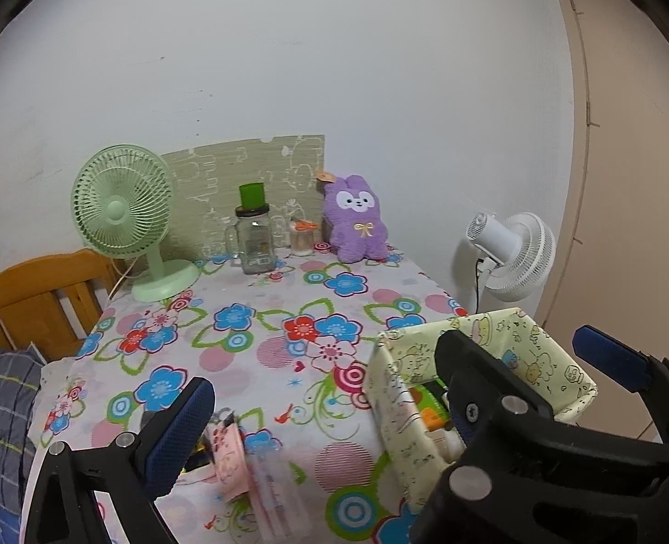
Kindly provide the distance between point x=516, y=276 and point x=159, y=337. I need it in centimetres. -> 84.7
Quick one: point x=322, y=506 nearer the lens than point x=415, y=490? -> Nope
How far is point x=159, y=337 from where the picture was taken? I need it in centimetres. -> 40.0
Not the pixel distance, the real one: how far is point x=322, y=506 from point x=194, y=209? I need it in centimetres. -> 65.9
what is distance between point x=415, y=490 and point x=174, y=295
I need it in centimetres. -> 54.4
